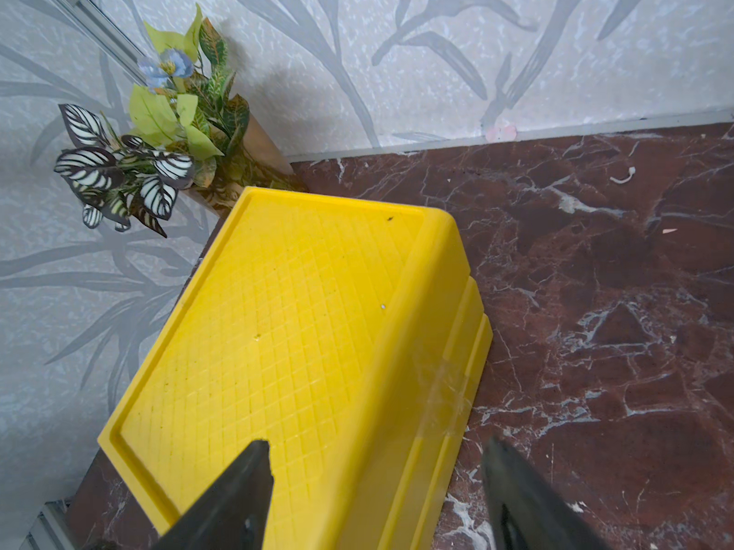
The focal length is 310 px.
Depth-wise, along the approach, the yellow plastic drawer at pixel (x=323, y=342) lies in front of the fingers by 7cm.
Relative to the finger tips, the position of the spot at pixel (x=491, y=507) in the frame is lower.
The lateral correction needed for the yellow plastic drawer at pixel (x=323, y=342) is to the left.
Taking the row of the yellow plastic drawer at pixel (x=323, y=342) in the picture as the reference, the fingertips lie below it.
